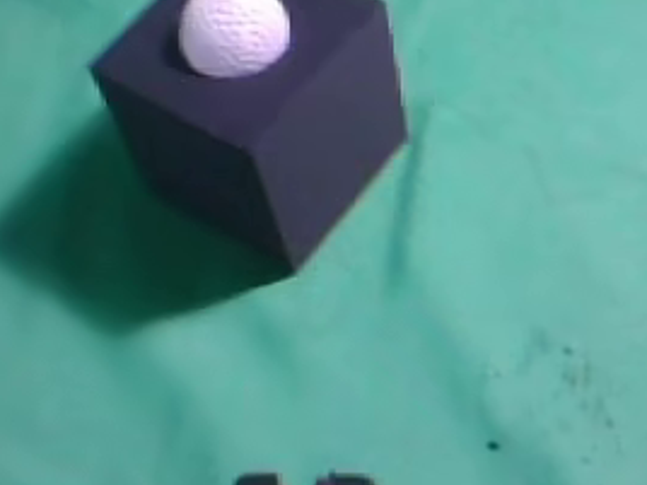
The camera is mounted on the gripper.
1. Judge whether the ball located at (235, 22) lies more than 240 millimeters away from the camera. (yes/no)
Yes
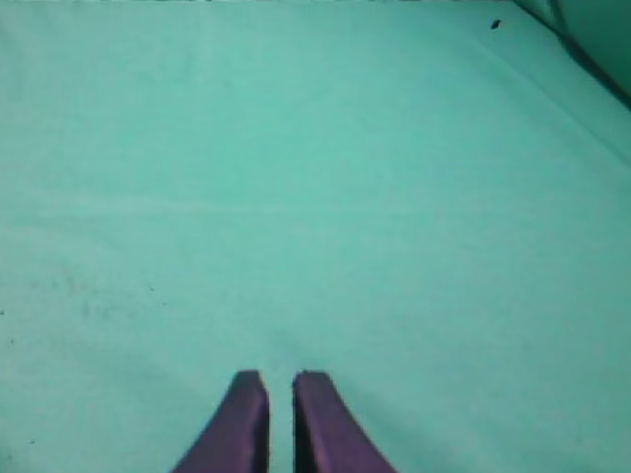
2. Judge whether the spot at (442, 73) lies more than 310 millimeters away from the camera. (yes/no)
Yes
